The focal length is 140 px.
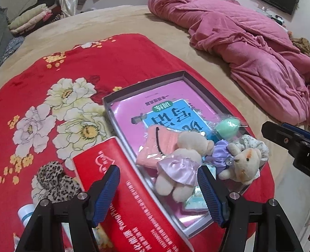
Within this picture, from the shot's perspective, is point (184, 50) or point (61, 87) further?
point (184, 50)

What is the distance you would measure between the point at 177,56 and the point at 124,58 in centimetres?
20.0

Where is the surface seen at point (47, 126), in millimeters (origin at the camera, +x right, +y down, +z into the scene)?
(-258, -1, 271)

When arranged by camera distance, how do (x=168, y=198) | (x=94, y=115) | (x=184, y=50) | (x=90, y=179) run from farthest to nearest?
(x=184, y=50)
(x=94, y=115)
(x=168, y=198)
(x=90, y=179)

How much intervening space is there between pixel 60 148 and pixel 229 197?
29.7 centimetres

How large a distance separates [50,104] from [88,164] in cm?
27.3

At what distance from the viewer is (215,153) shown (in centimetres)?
22.8

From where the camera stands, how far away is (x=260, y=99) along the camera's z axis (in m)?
0.350

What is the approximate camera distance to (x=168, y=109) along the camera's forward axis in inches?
12.27

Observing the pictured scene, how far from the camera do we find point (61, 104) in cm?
30.7

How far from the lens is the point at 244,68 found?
0.365 metres

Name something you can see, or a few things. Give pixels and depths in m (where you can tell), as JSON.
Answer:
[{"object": "red carton", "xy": [139, 221], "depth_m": 0.125}, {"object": "red floral blanket", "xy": [59, 72], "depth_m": 0.372}, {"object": "white tube", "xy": [26, 213]}, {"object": "lilac dress", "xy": [181, 168], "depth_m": 0.170}, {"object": "shallow grey box", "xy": [110, 102], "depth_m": 0.295}]

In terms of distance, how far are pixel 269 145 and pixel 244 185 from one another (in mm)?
186

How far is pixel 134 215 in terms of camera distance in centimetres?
12.8

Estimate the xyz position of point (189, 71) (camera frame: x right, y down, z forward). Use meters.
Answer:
(0.105, -0.169, 0.409)

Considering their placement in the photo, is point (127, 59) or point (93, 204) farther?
point (127, 59)

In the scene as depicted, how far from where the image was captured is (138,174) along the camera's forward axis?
15.8 cm

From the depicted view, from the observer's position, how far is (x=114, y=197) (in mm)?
137
